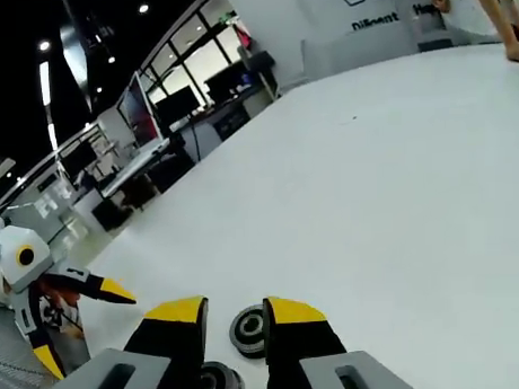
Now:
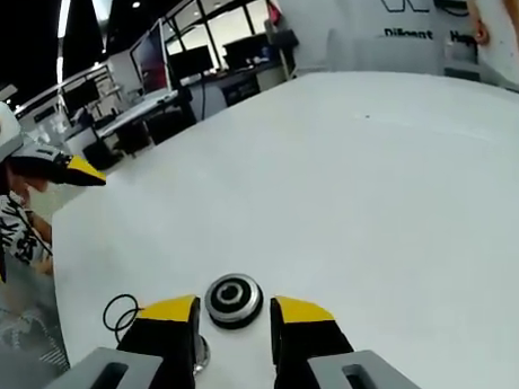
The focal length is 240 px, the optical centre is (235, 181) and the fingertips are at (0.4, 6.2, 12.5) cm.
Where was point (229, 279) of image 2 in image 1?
[250, 311]
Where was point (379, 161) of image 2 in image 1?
[373, 158]
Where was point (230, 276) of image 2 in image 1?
[251, 309]
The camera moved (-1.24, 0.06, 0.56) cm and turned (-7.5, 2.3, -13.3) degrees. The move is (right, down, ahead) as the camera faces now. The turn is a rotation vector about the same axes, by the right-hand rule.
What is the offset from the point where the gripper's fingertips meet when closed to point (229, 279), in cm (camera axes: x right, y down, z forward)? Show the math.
In image 1: (250, 311)
Lens distortion: too large to triangulate
Estimated depth ≈ 17.3 cm
Right of the camera ≈ -0.5 cm
Down from the camera ≈ 7.5 cm
Offset = (right, down, depth) − fingertips = (-0.5, 7.5, 17.3) − (0.4, 6.2, 12.5) = (-0.9, 1.3, 4.8) cm
Between the fingers? no
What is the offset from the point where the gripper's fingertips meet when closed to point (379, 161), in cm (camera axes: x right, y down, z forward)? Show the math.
In image 1: (373, 158)
Lens distortion: too large to triangulate
Estimated depth ≈ 27.6 cm
Right of the camera ≈ 19.1 cm
Down from the camera ≈ -2.6 cm
Offset = (right, down, depth) − fingertips = (19.1, -2.6, 27.6) − (0.4, 6.2, 12.5) = (18.7, -8.8, 15.1) cm
Between the fingers? no
